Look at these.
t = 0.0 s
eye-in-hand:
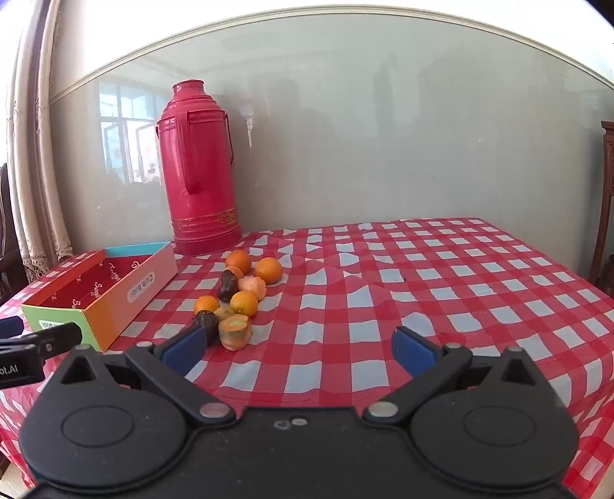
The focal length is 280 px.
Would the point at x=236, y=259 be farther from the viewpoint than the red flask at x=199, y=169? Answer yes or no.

no

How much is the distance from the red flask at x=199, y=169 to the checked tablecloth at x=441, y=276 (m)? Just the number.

0.448

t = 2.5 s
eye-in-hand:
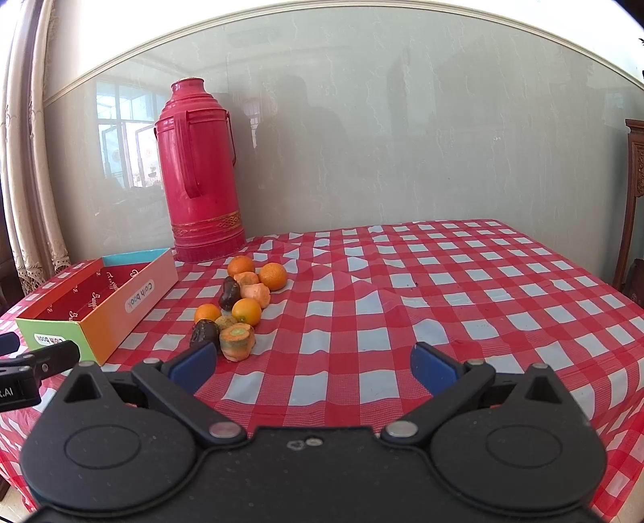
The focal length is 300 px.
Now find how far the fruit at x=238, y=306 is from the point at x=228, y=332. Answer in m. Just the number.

0.044

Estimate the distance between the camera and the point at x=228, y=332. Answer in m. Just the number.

0.271

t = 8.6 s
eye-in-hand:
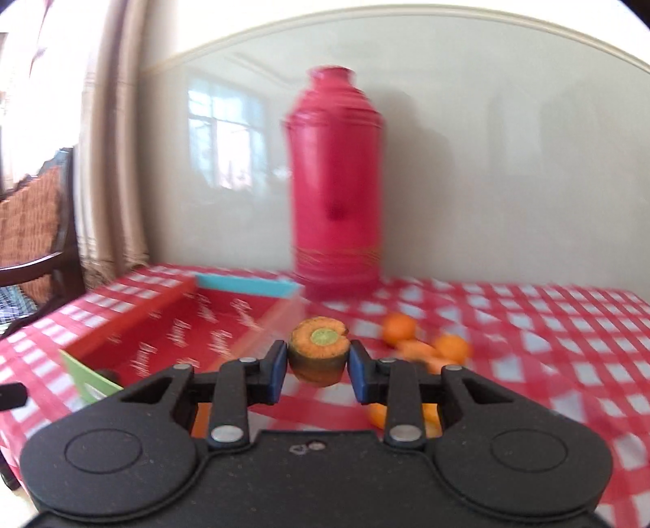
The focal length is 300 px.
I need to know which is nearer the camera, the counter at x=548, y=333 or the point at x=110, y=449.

point at x=110, y=449

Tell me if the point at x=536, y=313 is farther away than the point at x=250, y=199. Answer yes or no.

no

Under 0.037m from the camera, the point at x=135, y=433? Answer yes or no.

no

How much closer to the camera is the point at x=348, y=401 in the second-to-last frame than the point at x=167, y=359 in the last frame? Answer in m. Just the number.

0.094

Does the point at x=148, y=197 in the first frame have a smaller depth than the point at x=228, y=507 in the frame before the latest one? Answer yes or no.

no

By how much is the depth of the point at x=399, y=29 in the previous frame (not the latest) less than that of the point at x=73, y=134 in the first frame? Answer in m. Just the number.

0.122

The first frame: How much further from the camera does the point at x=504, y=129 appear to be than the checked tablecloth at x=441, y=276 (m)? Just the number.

0.190

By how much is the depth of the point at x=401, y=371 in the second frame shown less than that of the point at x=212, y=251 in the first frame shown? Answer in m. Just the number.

0.323

